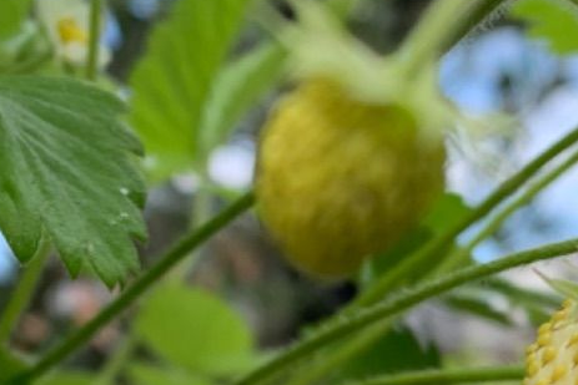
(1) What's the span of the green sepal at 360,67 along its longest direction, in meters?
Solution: About 0.012 m
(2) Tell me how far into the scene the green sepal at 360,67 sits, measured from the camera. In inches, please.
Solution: About 5.4 in
